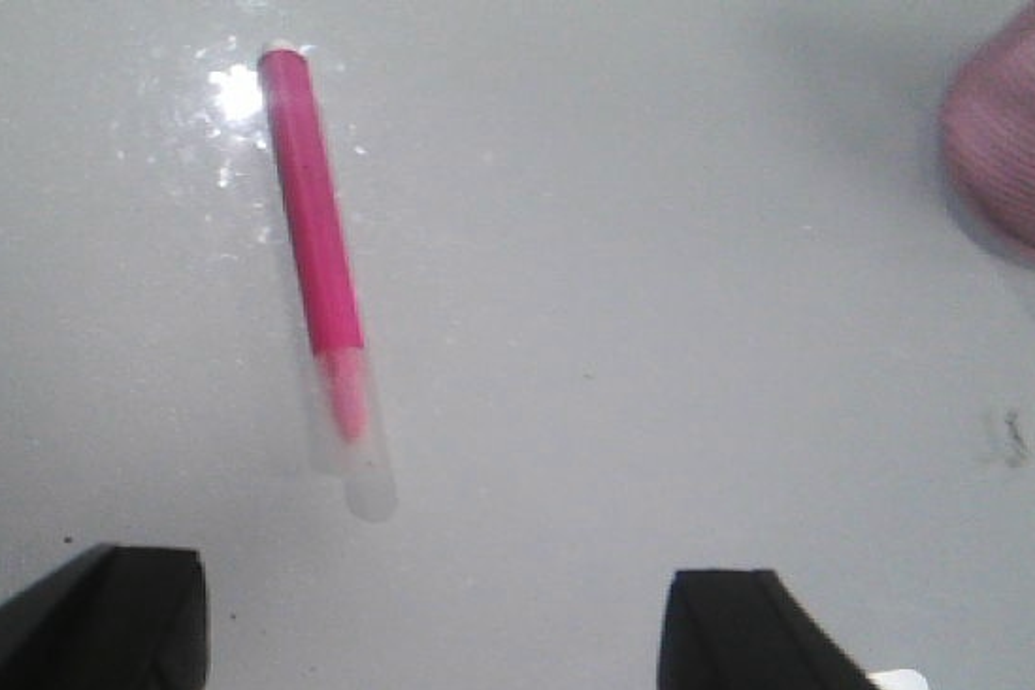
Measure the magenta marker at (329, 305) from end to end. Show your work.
Real size: about 14.6 cm
Edge pixels: (276, 42), (372, 515)
Size in the image = sqrt((372 - 276)^2 + (515 - 42)^2) = 483 px
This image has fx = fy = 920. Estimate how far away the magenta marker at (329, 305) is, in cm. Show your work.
Depth = focal length * real size / size in the image = 920 * 14.6 / 483 = 27.8 cm
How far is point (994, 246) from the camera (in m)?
0.289
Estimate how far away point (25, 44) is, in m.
0.295
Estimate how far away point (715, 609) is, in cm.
10.1
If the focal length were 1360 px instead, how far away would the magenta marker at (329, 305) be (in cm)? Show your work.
Depth = focal length * real size / size in the image = 1360 * 14.6 / 483 = 41.1 cm
